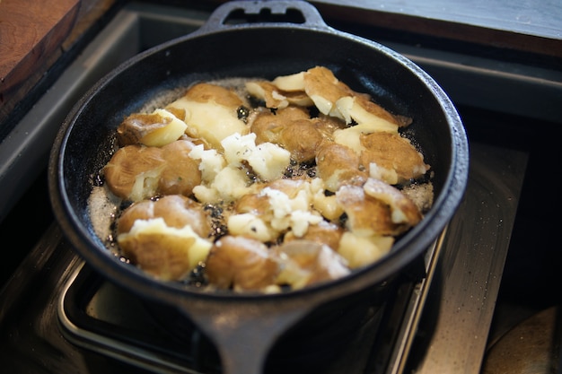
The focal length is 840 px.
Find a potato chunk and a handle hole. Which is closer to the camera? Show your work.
Potato chunk: pixel (153, 170), depth: about 52.3 cm
Handle hole: pixel (264, 17), depth: about 62.7 cm
Compare the depths: 52.3 < 62.7
Closer: potato chunk
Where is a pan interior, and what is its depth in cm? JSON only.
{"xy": [259, 63], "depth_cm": 61.2}
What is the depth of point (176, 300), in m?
0.428
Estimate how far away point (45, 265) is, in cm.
55.1
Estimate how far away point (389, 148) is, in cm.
53.3
